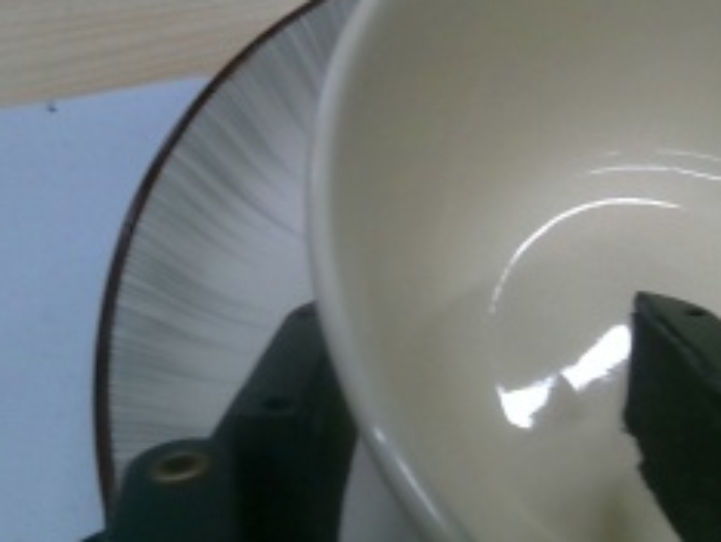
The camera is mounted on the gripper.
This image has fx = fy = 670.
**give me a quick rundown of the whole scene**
A glossy cream bowl sits over a whitish plate with grey streaks and a dark brown rim. A pale blue-white sheet and some light wood surface show at the left. Two dark gripper fingers are in view, one on each side of the bowl's wall.

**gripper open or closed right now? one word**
open

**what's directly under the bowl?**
a plate with a dark rim

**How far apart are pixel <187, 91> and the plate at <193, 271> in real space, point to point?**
Roughly 6.2 cm in a straight line.

